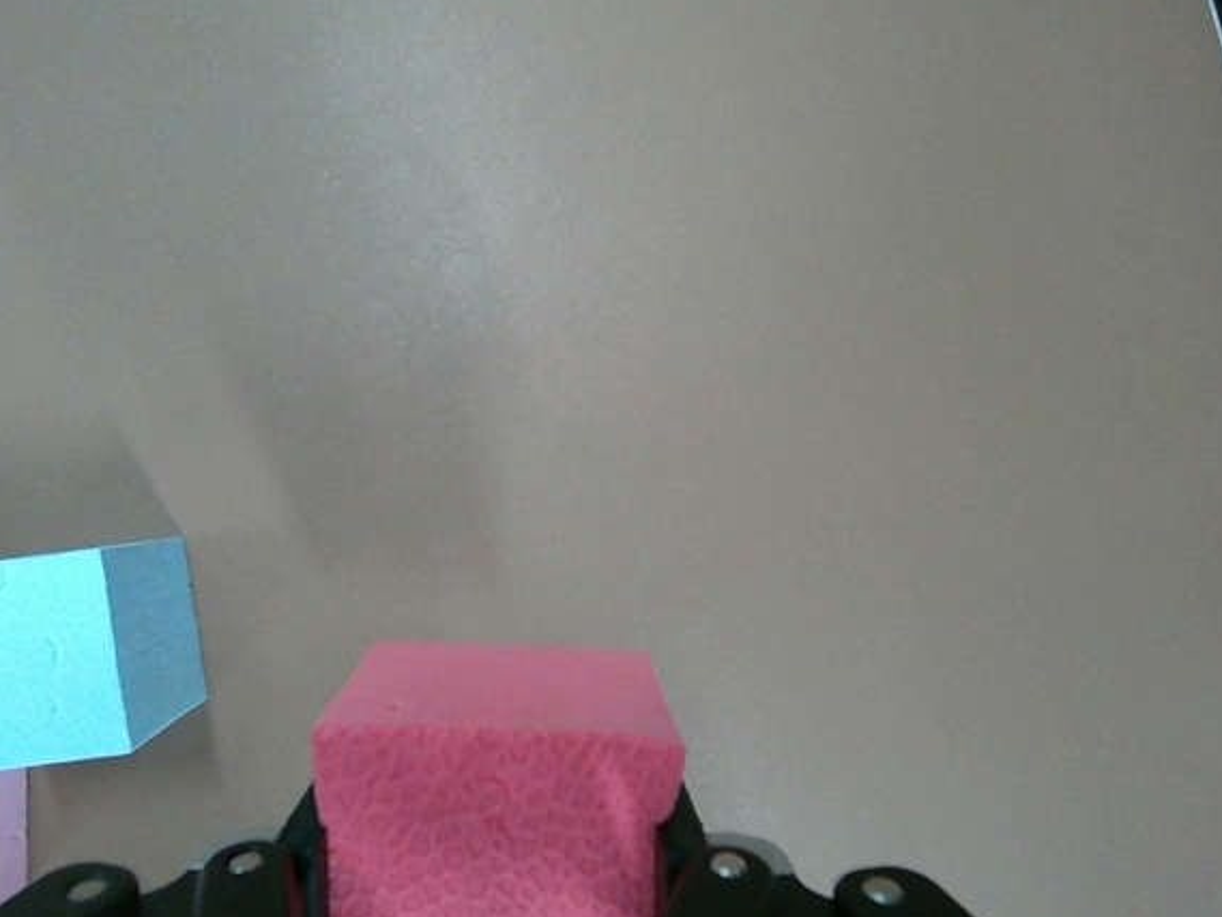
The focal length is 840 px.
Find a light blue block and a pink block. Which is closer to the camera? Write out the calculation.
Light blue block: pixel (48, 658), depth ≈ 23.5 cm
Pink block: pixel (501, 780), depth ≈ 13.0 cm
Comparison: 13.0 < 23.5
Closer to the camera: pink block
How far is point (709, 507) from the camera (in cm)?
30.4
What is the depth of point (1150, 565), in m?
0.31
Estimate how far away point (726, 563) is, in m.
0.30
